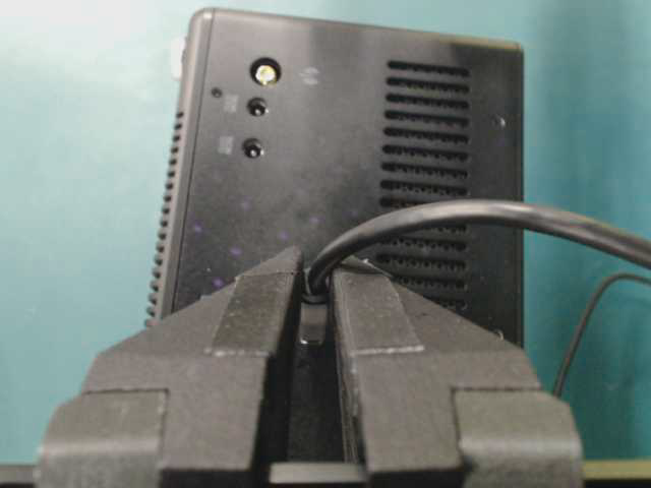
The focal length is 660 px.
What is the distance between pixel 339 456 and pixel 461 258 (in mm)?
73

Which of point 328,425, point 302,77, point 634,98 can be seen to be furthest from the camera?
point 634,98

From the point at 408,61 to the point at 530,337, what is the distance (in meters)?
0.230

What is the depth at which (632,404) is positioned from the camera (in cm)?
39.4

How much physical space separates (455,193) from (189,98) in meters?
0.093

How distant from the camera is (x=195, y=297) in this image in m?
0.203

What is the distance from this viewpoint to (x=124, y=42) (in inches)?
16.52

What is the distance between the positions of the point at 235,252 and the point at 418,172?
0.066 meters

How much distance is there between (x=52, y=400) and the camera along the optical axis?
368 mm

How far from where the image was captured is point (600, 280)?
41.0cm

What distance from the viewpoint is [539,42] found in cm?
44.4

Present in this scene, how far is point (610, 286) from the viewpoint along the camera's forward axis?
41.0cm

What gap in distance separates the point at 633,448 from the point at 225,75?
1.062ft

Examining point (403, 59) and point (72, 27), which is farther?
point (72, 27)

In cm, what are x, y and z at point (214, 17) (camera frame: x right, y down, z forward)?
(-3.7, -8.0, 22.5)

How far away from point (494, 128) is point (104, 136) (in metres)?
0.265

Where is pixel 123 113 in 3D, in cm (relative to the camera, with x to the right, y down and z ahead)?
(-12.3, -8.7, 40.9)

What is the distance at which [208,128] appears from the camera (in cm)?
21.5

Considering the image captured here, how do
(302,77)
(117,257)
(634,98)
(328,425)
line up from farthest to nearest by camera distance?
(634,98) → (117,257) → (302,77) → (328,425)

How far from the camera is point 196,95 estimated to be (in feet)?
0.714

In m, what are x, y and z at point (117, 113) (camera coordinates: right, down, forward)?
(-0.126, -0.087, 0.409)

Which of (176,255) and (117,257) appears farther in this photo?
(117,257)

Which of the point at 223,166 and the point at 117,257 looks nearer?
the point at 223,166
